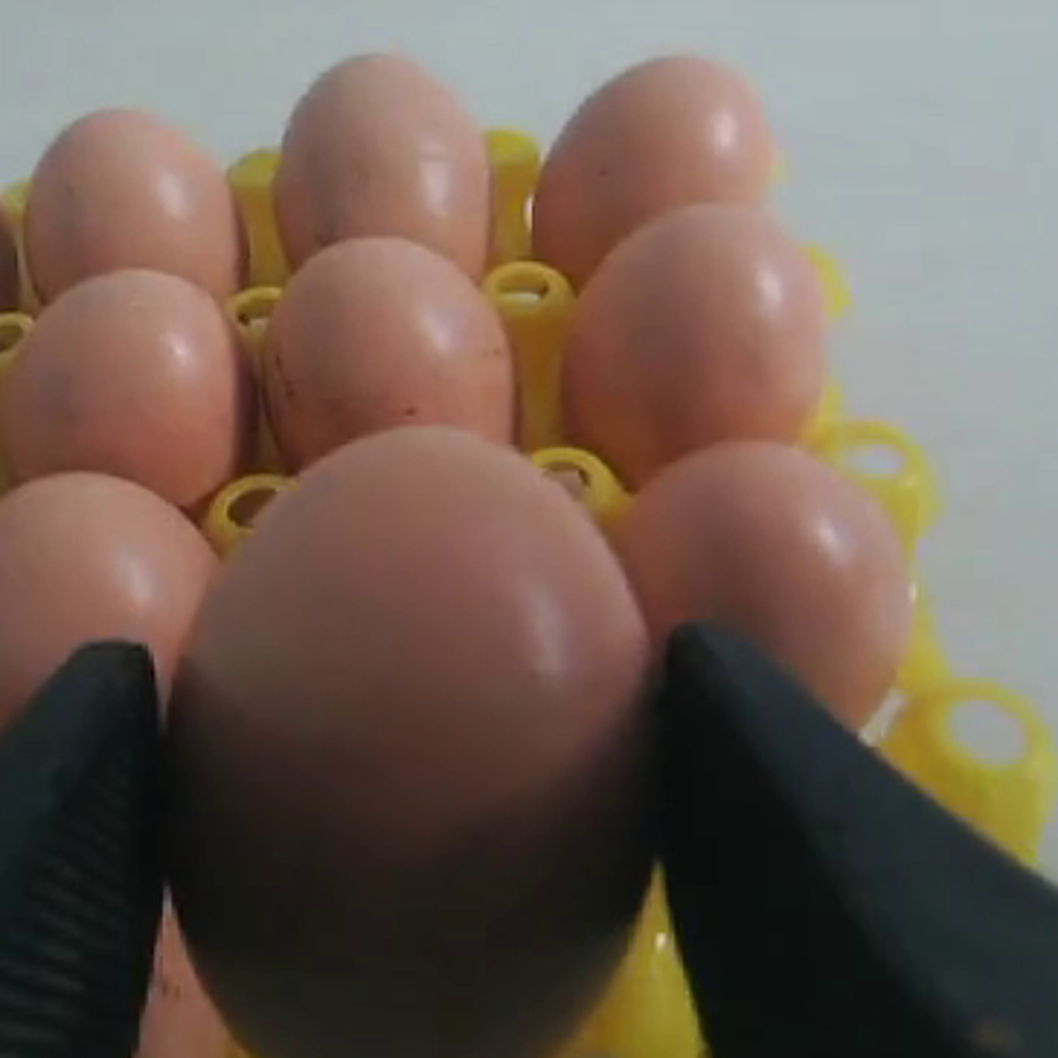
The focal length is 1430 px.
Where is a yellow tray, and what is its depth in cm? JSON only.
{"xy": [975, 757], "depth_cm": 19.4}
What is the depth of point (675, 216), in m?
0.236
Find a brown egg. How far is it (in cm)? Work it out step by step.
Pixel: (408, 751)
Endpoints: (172, 762), (640, 762)
Apparent size = 640 - 172 = 468 px
Actual size: about 3.6 cm
Distance = focal length * actual size / apparent size = 1430 * 3.6 / 468 = 11.0 cm
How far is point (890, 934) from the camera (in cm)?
7.3
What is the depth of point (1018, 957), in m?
0.071
